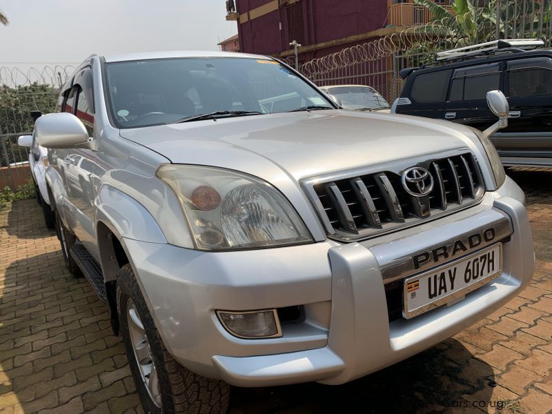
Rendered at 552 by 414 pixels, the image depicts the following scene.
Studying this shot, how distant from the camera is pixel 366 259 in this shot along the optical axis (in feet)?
4.87

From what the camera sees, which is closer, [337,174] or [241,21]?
[337,174]

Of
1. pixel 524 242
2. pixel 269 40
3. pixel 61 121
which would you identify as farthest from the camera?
pixel 269 40

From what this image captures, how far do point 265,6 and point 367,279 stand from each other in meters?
27.2

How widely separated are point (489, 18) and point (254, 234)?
14.9 m

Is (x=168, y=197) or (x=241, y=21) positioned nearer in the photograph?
(x=168, y=197)

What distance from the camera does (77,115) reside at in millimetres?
3145

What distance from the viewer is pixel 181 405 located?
1.67 m

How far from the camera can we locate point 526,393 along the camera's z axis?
208cm

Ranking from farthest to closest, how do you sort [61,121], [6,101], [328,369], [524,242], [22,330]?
1. [6,101]
2. [22,330]
3. [61,121]
4. [524,242]
5. [328,369]

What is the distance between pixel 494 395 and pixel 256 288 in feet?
4.67

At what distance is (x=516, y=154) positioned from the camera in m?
6.04

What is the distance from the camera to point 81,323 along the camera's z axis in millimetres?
3264

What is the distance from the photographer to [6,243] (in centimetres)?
598

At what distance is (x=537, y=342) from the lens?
249cm

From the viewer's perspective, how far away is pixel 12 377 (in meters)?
2.59

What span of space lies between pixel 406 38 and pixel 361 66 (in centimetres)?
270

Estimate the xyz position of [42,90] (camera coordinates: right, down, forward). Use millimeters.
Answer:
(-4799, -2403, 9180)

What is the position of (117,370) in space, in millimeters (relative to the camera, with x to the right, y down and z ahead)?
(-917, 945, 2588)

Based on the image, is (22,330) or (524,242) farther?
(22,330)

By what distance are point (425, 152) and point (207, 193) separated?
96cm

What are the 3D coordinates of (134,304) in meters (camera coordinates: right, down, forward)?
(-0.56, 0.39, 1.78)

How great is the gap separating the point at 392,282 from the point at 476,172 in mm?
847
